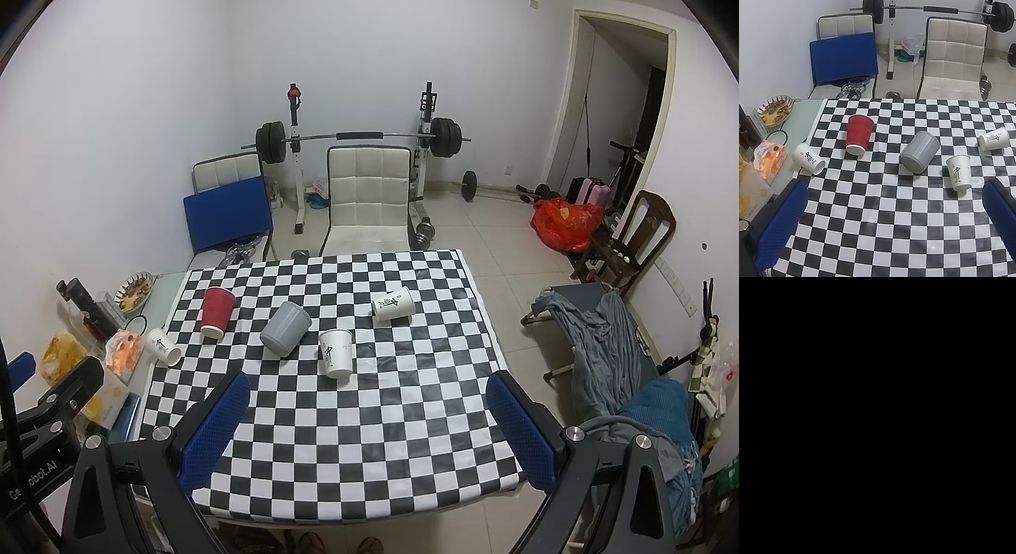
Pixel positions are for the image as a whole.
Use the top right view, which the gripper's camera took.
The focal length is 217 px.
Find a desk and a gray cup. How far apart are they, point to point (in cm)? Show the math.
Desk: pixel (893, 230), depth ≈ 50.6 cm
Gray cup: pixel (920, 152), depth ≈ 59.3 cm
Gap in the image plane ≈ 21.0 cm
Depth gap = 59.3 - 50.6 = 8.7 cm
Straight-line distance = √(gap in the image plane² + depth gap²) = √(21.0² + 8.7²) = 22.7 cm
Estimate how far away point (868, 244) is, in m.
0.478
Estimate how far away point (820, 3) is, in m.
1.351
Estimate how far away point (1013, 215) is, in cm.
8.1
